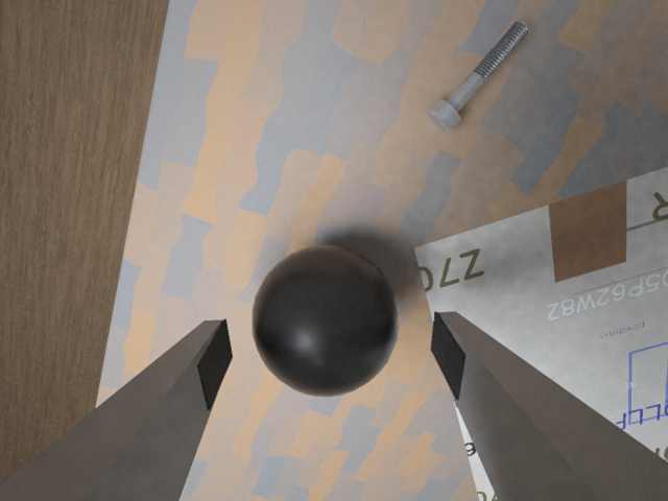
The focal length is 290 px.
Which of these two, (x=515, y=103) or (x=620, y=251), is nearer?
(x=515, y=103)

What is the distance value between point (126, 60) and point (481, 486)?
115.1 centimetres

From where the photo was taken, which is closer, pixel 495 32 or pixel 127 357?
pixel 495 32

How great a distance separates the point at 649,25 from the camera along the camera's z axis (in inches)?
4.16

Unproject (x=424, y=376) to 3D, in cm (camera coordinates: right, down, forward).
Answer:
(4.8, 6.7, 15.7)

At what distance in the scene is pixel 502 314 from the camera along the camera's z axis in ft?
0.476

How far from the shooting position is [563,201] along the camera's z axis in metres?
0.127

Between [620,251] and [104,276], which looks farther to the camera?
[104,276]

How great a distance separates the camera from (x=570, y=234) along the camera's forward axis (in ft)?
0.432

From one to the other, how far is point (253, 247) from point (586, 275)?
0.509ft

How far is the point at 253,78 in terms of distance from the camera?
0.354 feet

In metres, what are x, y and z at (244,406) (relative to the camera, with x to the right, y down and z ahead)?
(-0.049, 0.085, 0.161)

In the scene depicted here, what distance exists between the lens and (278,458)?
175mm

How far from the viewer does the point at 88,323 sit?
1103 mm

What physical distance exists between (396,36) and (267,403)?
17.9 centimetres

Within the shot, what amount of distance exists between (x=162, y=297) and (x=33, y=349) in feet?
4.957

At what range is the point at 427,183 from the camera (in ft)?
0.402
